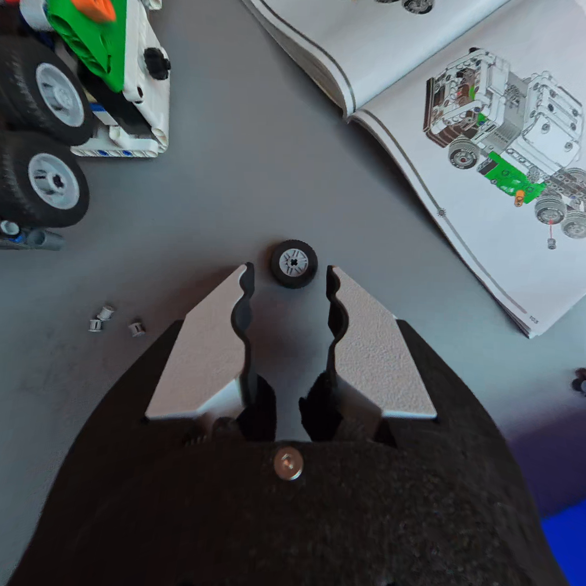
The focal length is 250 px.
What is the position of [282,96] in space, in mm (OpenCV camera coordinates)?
(-8, -142, 177)

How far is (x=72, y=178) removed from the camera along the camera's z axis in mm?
94

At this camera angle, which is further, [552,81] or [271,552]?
[552,81]

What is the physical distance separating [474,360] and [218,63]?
273 millimetres

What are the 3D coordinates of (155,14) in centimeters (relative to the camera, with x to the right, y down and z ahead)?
(-10.3, -20.8, 18.4)

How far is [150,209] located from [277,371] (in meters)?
0.141

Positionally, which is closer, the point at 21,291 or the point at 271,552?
the point at 271,552

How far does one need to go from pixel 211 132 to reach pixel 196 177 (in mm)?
35

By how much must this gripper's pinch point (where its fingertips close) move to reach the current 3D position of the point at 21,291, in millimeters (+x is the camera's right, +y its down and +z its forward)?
(-182, 14, 13)

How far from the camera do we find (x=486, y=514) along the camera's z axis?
4.6 centimetres

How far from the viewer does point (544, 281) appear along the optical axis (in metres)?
0.160

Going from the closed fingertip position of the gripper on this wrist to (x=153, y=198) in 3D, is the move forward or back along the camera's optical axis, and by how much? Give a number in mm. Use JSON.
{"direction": "forward", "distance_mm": 19}

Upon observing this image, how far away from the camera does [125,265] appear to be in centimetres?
16.7

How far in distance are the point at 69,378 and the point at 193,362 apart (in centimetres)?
14.6

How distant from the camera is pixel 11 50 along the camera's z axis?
7.6cm

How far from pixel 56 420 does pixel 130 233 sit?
128 millimetres

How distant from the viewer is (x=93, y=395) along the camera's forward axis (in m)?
0.158

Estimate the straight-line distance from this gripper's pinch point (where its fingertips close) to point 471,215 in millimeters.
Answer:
125

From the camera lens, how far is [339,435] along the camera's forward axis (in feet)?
0.190

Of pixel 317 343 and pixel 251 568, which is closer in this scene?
pixel 251 568

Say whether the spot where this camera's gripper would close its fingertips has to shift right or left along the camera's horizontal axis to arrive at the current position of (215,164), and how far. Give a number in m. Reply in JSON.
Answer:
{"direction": "left", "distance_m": 0.054}

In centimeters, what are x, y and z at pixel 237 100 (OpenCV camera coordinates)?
(-4.0, -13.9, 17.8)

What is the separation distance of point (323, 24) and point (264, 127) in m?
0.077

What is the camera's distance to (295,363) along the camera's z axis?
0.159 metres

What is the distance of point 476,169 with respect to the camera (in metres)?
0.162

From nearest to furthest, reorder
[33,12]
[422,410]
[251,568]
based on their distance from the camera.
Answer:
[251,568]
[422,410]
[33,12]

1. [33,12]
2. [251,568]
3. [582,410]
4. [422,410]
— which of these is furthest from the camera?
[582,410]
